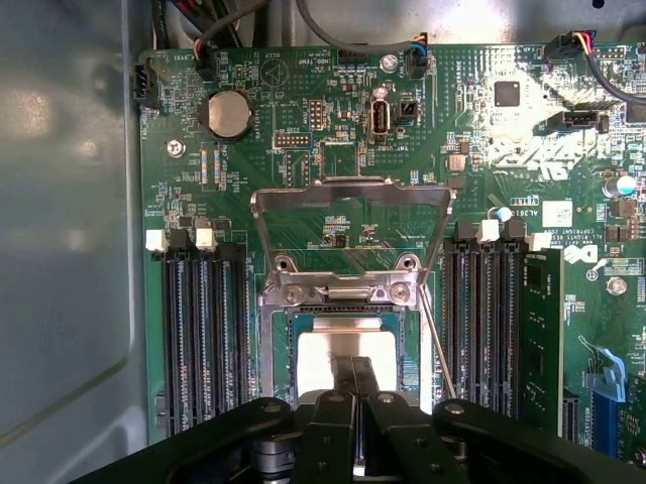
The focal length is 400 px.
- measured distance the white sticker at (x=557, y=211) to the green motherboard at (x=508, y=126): 0.044 metres
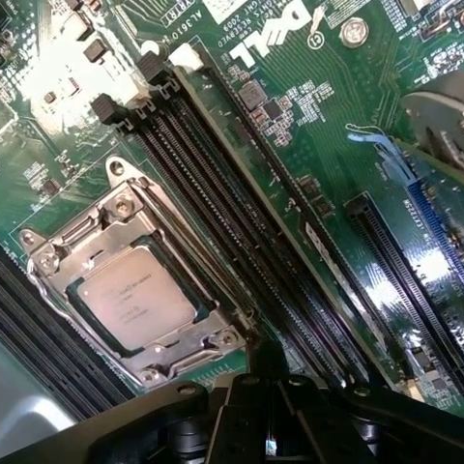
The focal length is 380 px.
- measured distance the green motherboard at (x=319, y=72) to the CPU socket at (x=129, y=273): 0.103 metres
